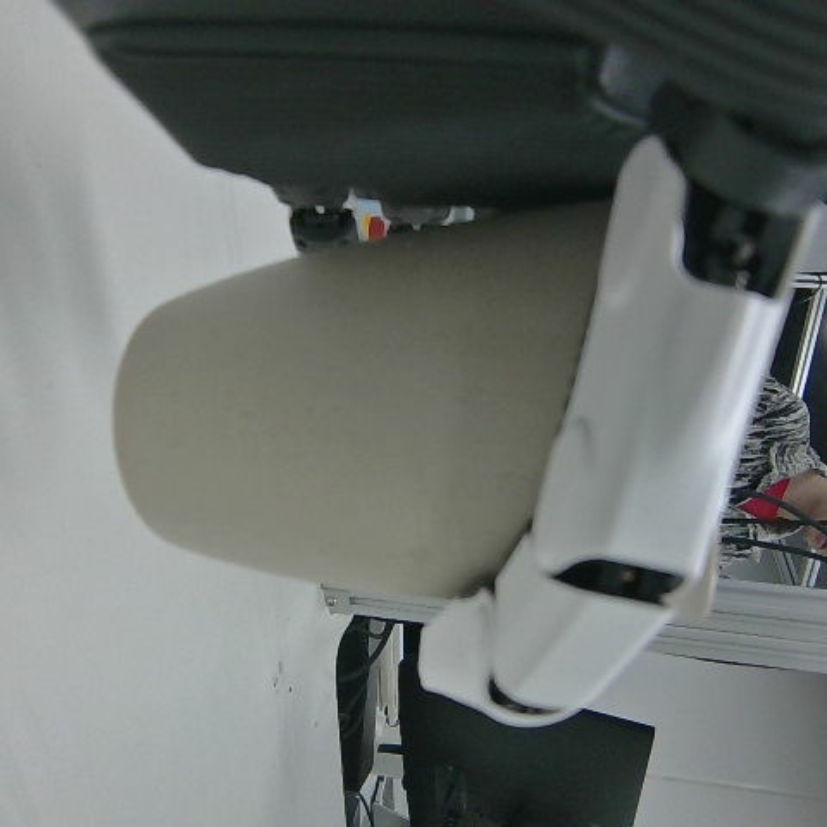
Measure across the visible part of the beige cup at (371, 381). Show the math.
True size ~ 5.5 cm
Endpoints: (348, 248), (410, 594)
Apparent size = sqrt((410 - 348)**2 + (594 - 248)**2) = 352 px
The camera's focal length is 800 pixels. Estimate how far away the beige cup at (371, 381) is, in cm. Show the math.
Distance from the camera = focal length * true size / apparent size = 800 * 5.5 / 352 = 12.5 cm
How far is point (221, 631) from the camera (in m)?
0.477
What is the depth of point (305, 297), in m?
0.125
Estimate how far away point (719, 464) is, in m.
0.082
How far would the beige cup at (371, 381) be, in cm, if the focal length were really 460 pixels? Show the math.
Distance from the camera = focal length * true size / apparent size = 460 * 5.5 / 352 = 7.2 cm
